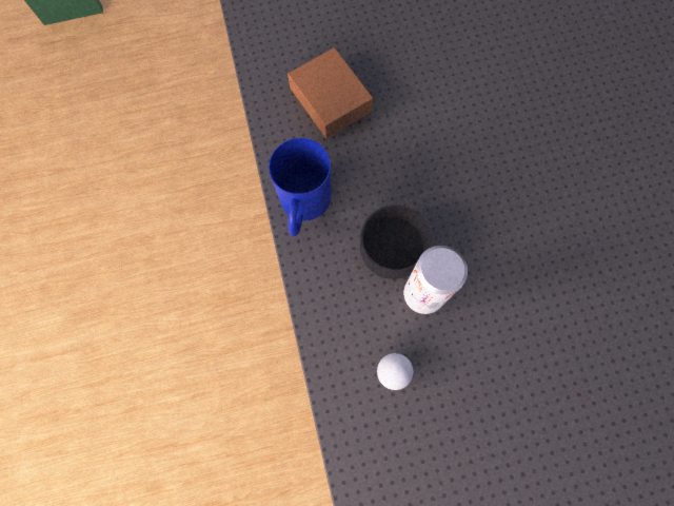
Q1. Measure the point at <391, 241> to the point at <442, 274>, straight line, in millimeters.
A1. 154 mm.

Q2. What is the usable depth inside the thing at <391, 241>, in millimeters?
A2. 38 mm.

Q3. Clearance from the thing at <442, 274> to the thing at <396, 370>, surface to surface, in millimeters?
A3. 59 mm.

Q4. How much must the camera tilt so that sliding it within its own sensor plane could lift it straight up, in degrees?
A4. 74°.

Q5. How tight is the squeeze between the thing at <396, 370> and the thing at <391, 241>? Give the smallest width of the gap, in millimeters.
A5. 97 mm.

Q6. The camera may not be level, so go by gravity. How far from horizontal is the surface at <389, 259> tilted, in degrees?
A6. 0°.

